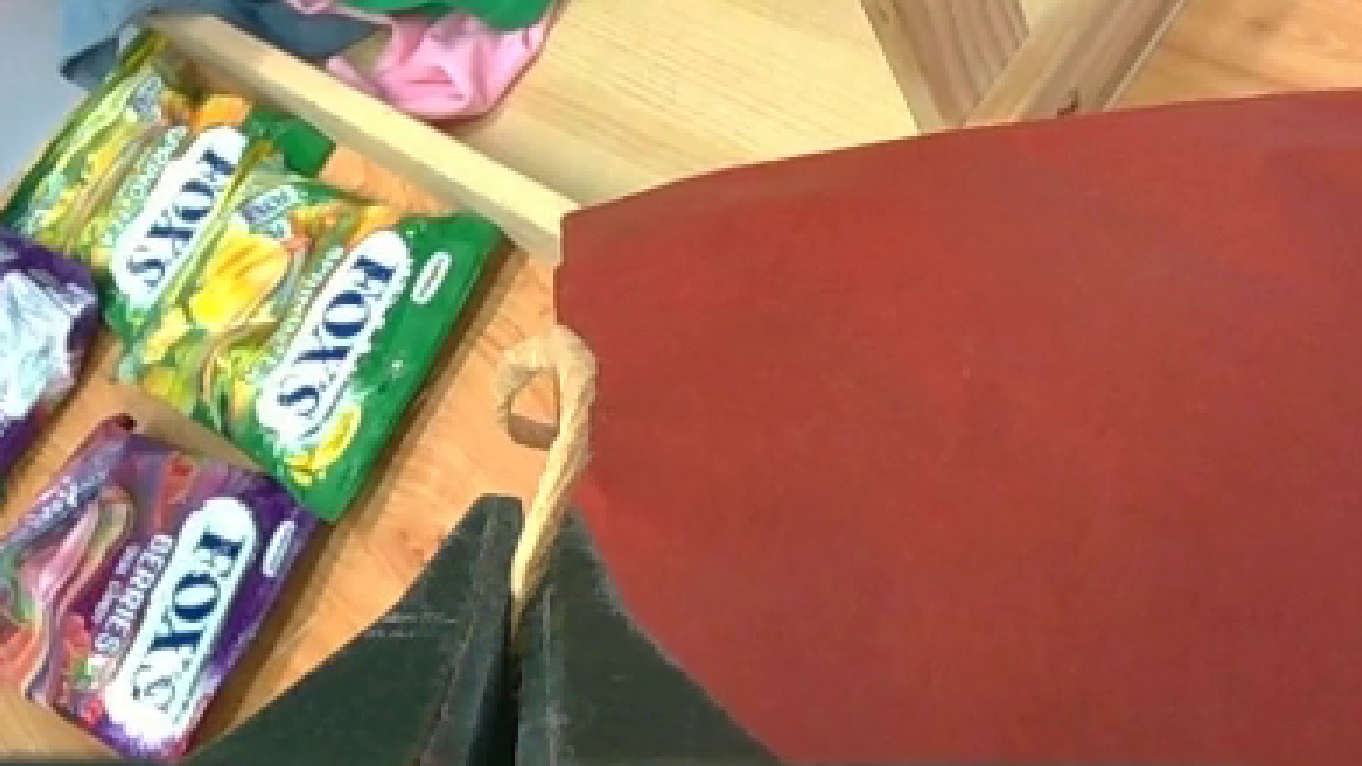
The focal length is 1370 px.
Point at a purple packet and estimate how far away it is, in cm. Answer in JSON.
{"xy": [124, 592], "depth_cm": 56.7}
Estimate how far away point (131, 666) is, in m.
0.55
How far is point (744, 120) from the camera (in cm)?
55.5
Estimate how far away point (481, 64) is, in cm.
62.3
